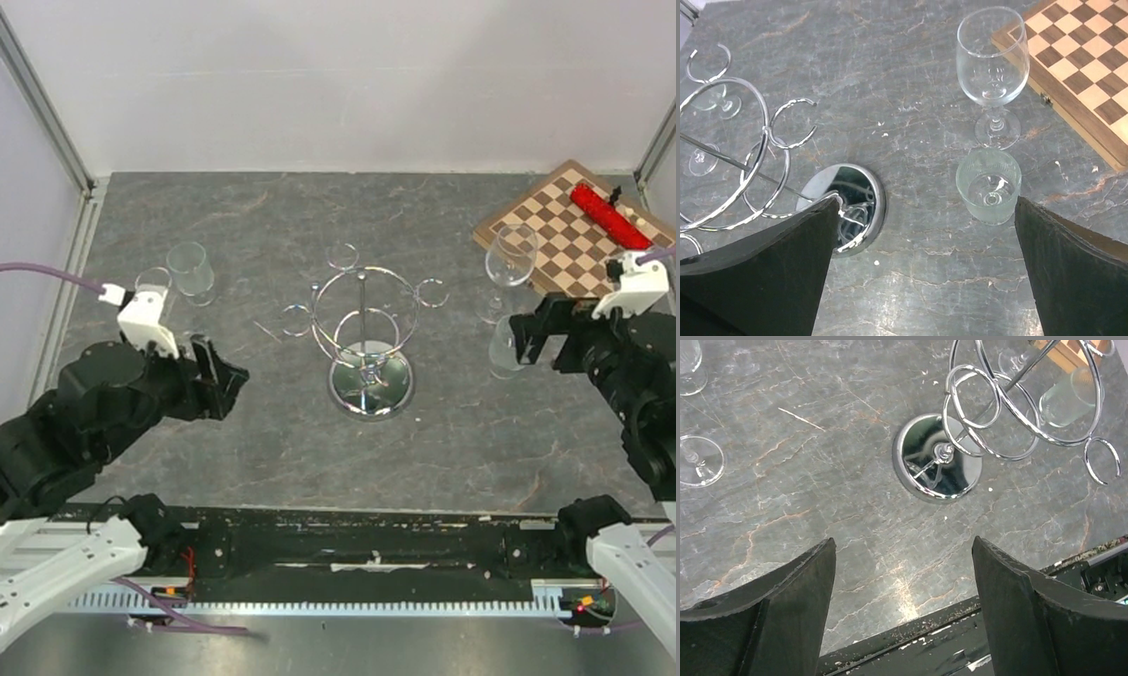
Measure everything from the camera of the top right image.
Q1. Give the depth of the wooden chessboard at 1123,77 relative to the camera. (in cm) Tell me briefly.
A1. Looks like 41.2 centimetres.

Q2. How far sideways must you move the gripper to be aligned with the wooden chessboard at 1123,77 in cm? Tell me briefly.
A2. From here, 26.9 centimetres to the right.

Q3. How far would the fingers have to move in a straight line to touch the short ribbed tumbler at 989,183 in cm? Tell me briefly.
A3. My estimate: 29.3 centimetres.

